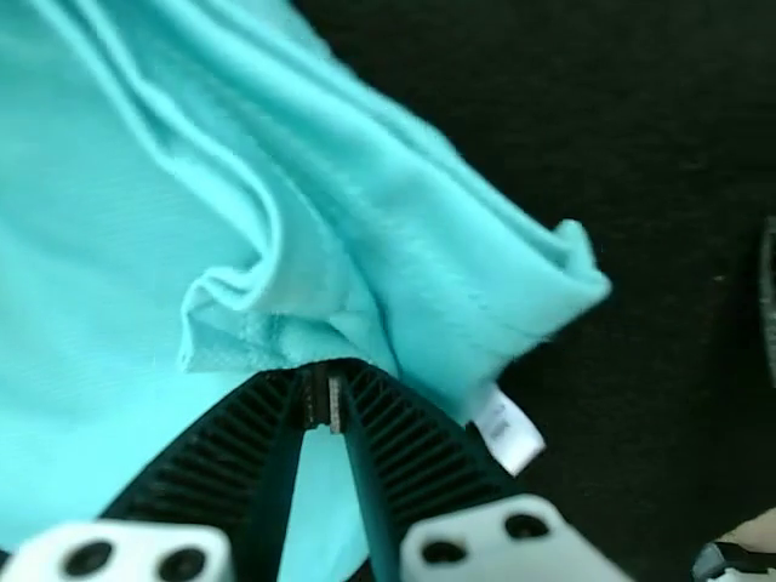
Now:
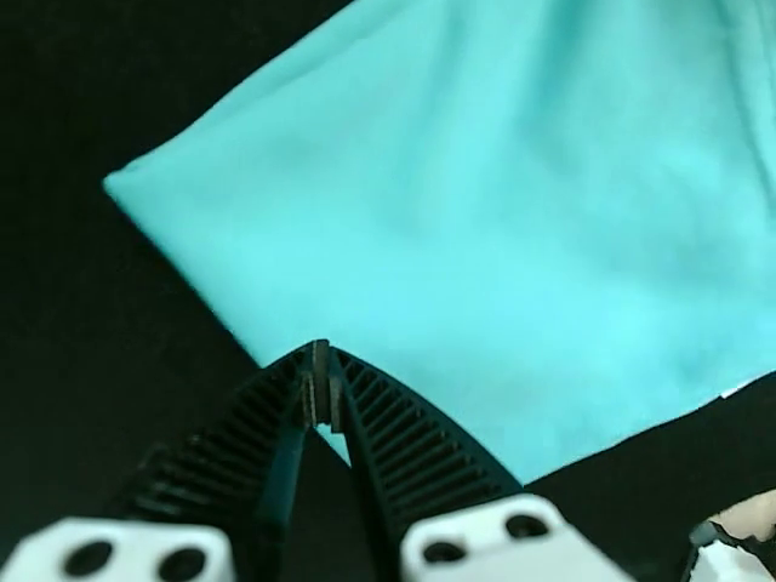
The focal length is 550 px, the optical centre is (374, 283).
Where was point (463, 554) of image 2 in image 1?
on the gripper
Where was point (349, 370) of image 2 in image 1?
on the gripper
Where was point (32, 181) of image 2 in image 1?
out of view
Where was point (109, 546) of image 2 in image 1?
on the gripper
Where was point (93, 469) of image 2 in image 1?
out of view
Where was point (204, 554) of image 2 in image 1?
on the gripper
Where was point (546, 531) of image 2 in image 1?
on the gripper
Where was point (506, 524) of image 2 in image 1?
on the gripper
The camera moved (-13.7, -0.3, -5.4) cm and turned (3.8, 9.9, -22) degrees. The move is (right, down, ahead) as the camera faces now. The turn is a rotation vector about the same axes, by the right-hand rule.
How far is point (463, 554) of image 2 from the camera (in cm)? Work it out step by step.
Same point in image 1: it moves with the camera, so can't triangulate
Estimated depth ≈ 7.5 cm
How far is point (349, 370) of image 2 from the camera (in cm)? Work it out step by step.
Same point in image 1: it moves with the camera, so can't triangulate
Estimated depth ≈ 12.4 cm
